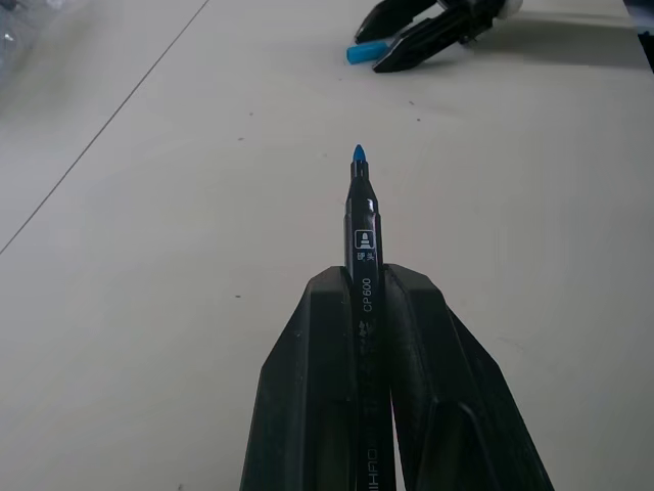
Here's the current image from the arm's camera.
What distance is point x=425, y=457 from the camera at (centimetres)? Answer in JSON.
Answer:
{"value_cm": 6.1}
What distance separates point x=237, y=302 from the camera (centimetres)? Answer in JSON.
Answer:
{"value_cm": 19.8}
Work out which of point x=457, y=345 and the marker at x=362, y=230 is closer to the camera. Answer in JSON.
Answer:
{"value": "point x=457, y=345"}
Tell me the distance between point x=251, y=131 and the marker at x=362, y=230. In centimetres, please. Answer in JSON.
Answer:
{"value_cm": 19.9}
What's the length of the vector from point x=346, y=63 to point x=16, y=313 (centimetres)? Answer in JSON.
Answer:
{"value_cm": 27.1}
